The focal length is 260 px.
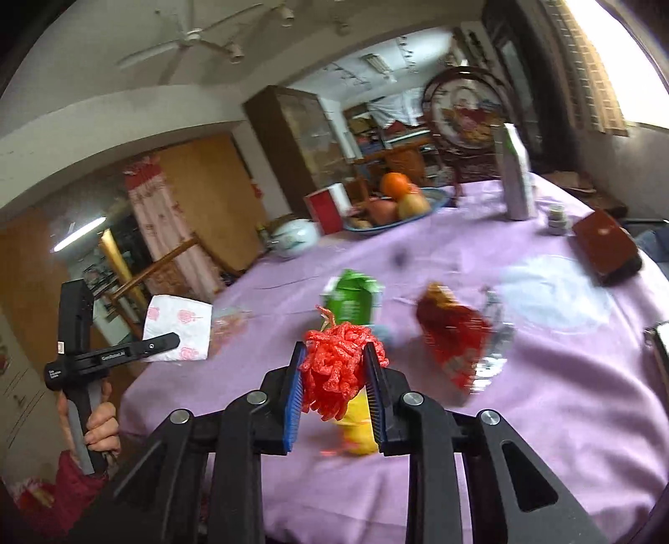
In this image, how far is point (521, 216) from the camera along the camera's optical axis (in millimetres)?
411

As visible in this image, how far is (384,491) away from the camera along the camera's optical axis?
13.7cm

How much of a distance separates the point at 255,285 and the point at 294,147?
2.440 meters

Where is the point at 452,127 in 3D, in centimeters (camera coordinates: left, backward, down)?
(-29.8, -53.2, -40.8)

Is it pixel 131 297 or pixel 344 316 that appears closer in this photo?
pixel 344 316

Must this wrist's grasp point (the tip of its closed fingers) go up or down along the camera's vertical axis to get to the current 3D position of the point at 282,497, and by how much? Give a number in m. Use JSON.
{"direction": "down", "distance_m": 0.135}

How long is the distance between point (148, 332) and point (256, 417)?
258mm

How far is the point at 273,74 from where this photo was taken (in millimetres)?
2180

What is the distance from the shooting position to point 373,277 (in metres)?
0.450

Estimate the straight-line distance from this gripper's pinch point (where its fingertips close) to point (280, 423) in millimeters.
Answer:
63

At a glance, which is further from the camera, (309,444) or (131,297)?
(131,297)

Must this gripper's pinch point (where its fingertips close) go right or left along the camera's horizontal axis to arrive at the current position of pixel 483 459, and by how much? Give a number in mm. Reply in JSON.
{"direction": "right", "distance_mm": 39}

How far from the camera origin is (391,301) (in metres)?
0.365

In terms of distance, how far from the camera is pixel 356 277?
310 mm

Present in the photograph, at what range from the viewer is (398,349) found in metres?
0.278

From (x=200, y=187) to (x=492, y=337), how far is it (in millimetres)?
2617

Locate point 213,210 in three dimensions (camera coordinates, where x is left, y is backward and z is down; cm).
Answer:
(121.7, -224.6, -73.2)

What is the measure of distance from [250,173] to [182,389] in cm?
298.0

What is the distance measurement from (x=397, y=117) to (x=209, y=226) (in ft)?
14.104

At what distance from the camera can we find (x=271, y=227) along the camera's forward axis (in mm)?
2760

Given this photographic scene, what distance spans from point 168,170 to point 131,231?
213.6 cm

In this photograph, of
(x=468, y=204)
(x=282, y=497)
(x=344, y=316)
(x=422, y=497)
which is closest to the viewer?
(x=422, y=497)

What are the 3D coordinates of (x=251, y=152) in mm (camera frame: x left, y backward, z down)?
(1013, -2655, -1575)

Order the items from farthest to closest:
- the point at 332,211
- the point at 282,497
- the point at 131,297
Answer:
the point at 131,297, the point at 332,211, the point at 282,497

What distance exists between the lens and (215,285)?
209.4cm

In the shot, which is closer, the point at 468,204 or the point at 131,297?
the point at 468,204

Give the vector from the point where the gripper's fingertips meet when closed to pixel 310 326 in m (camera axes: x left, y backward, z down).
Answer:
(0.043, -0.260, 0.027)
